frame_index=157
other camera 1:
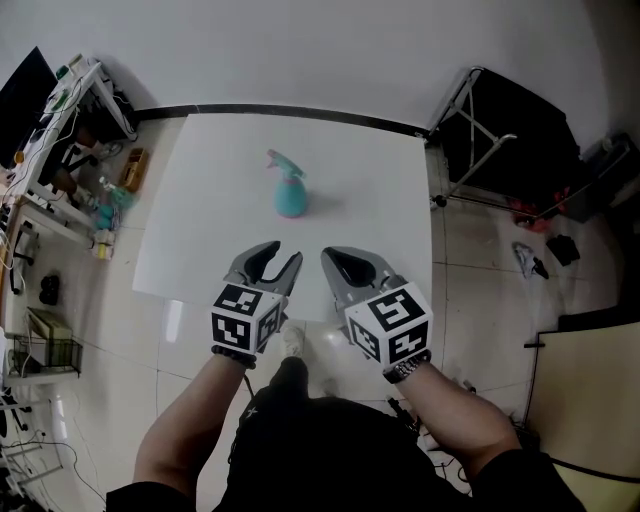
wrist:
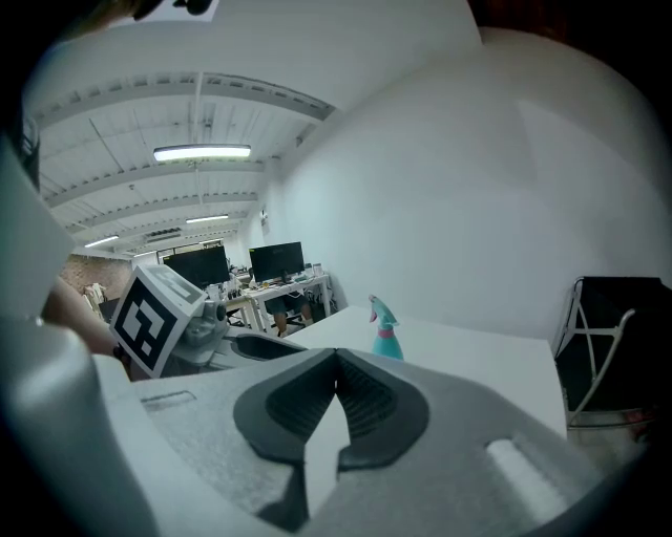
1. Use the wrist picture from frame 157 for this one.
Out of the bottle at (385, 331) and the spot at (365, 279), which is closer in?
the bottle at (385, 331)
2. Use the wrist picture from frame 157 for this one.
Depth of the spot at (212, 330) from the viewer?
12.4 cm
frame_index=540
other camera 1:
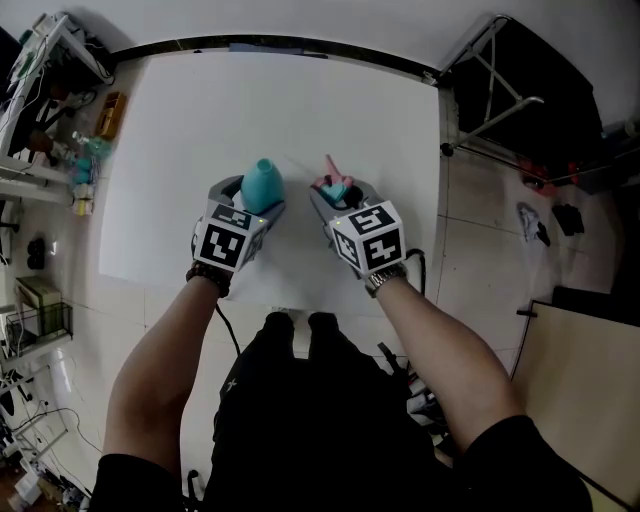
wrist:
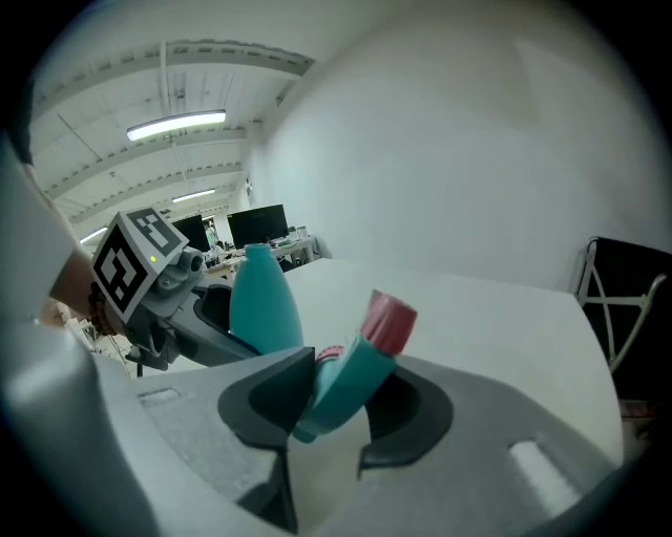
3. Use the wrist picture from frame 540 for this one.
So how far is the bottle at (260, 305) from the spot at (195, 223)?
168.0 cm
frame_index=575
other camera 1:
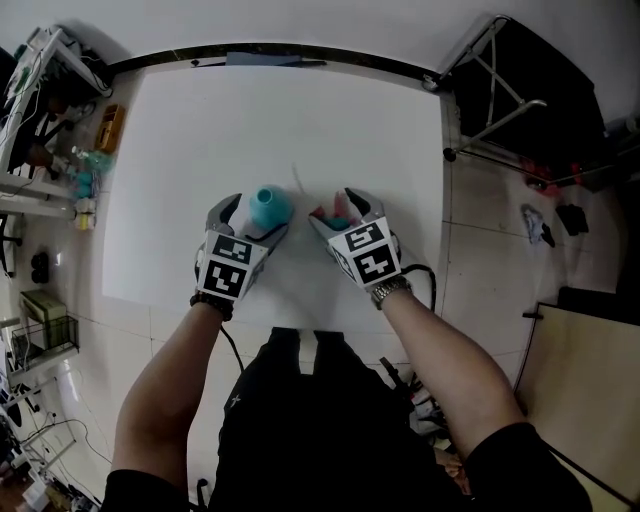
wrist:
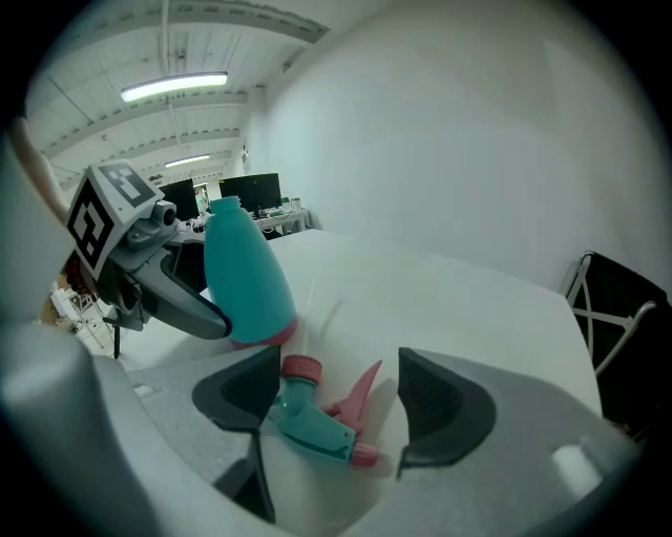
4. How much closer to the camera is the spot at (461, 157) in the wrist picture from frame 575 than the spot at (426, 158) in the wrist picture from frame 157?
29.5 cm
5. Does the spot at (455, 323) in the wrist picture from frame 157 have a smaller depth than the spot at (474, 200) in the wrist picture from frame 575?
no
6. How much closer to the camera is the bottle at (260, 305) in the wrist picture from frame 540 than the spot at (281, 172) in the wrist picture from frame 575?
175.6 cm
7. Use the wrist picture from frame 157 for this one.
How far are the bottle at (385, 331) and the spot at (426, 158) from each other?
123.5 cm
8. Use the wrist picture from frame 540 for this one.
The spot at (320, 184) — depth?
147.9 cm
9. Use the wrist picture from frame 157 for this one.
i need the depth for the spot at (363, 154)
126.3 cm
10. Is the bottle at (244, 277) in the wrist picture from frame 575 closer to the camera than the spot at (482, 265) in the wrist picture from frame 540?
yes
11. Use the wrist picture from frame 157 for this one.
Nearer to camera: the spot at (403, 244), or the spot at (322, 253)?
the spot at (403, 244)
